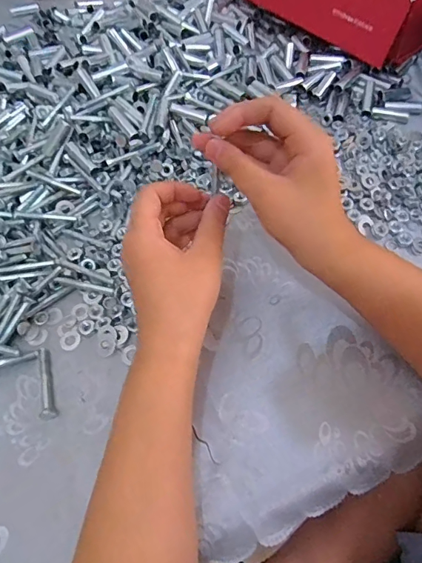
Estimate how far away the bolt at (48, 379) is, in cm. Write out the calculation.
Endpoints: (45, 348), (49, 418)
Actual size: about 5.3 cm
Apparent size = sqrt((49 - 45)^2 + (418 - 348)^2) = 70 px
Focal length: about 430 px
Depth = focal length * actual size / apparent size = 430 * 5.3 / 70 = 32.6 cm
